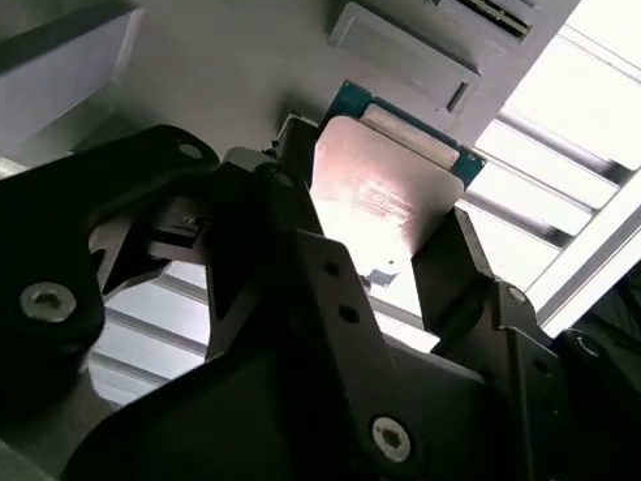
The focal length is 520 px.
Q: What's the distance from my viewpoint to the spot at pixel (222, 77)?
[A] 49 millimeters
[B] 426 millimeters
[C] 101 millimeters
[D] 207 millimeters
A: [D] 207 millimeters
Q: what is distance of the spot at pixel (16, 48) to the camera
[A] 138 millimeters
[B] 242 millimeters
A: [A] 138 millimeters
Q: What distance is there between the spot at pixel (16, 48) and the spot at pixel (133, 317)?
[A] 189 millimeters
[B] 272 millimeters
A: [A] 189 millimeters
